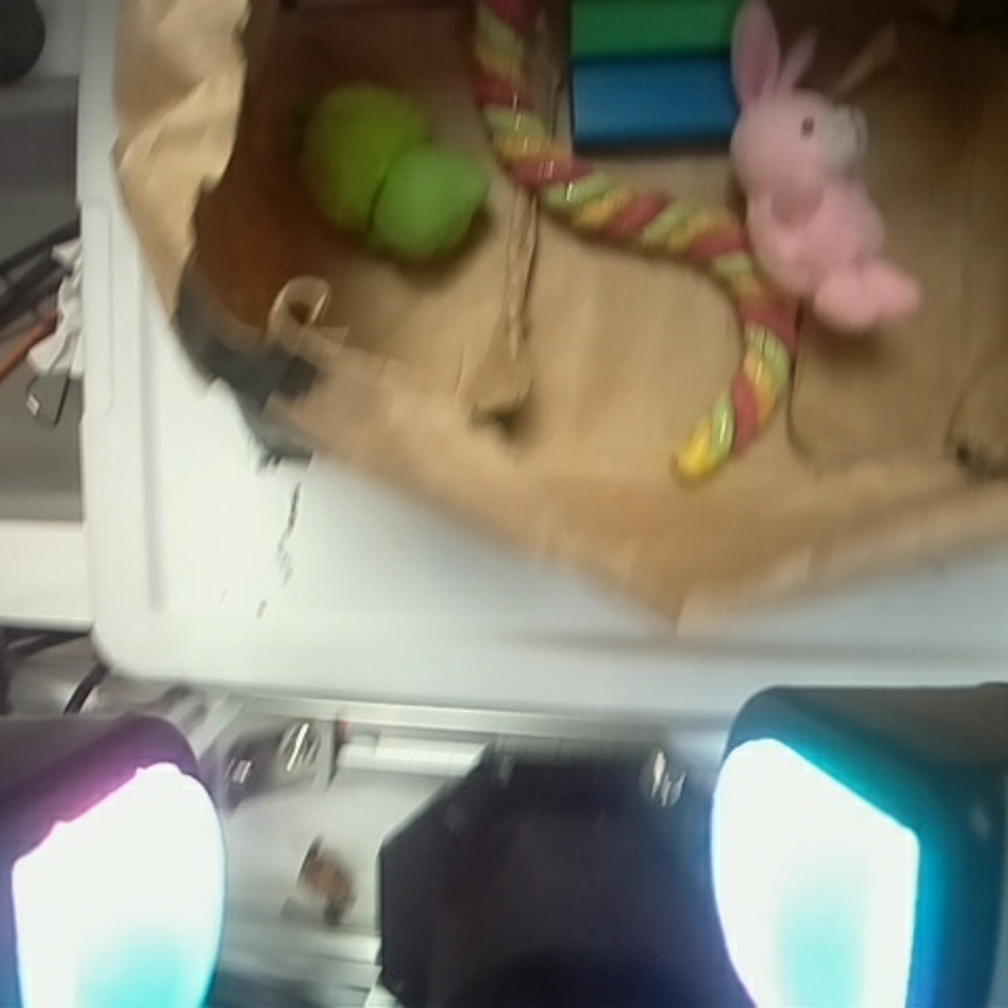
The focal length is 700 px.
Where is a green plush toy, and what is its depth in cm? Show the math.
Pixel: (395, 190)
Edge pixels: (315, 106), (458, 245)
Size in pixels = sqrt((458 - 315)^2 + (245 - 106)^2) = 199 px
Actual size: about 6.6 cm
Distance from the camera = focal length * actual size / size in pixels = 700 * 6.6 / 199 = 23.2 cm
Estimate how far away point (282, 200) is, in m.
0.242
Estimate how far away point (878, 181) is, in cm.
23.3
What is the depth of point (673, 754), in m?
0.268
